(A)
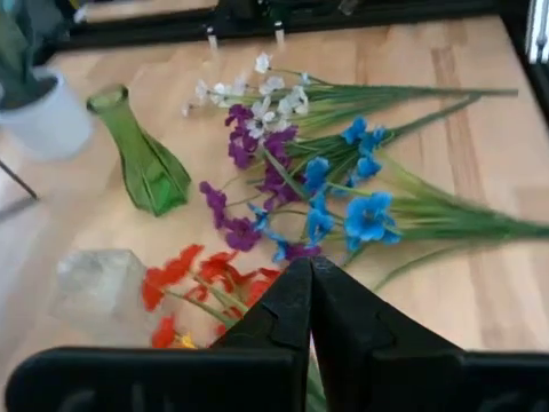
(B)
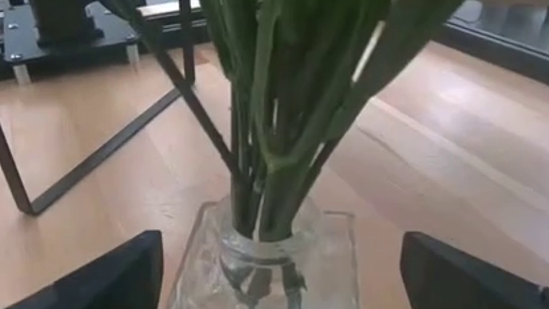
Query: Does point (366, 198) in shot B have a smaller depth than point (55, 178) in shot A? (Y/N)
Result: Y
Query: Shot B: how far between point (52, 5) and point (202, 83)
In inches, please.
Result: 6.6 in
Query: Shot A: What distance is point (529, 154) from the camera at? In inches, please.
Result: 14.3 in
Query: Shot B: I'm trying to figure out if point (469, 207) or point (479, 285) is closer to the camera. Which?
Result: point (479, 285)
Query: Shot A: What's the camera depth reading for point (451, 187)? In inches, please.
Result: 14.0 in
